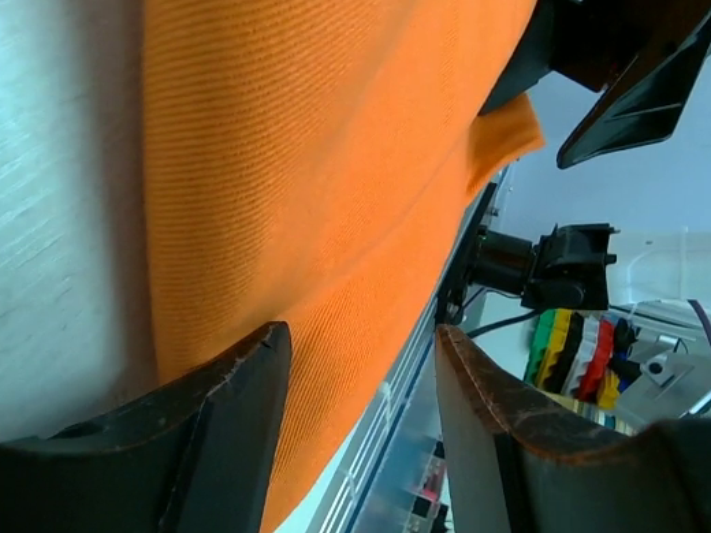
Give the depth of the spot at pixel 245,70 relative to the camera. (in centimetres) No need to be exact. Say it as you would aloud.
Nine centimetres
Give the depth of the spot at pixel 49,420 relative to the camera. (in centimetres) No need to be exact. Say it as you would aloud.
Ten centimetres
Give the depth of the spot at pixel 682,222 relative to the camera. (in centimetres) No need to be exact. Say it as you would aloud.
Seventy-seven centimetres
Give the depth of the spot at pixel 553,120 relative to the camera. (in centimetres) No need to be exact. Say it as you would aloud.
Seventy-five centimetres
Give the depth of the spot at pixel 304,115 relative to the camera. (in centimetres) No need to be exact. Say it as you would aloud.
Eleven centimetres
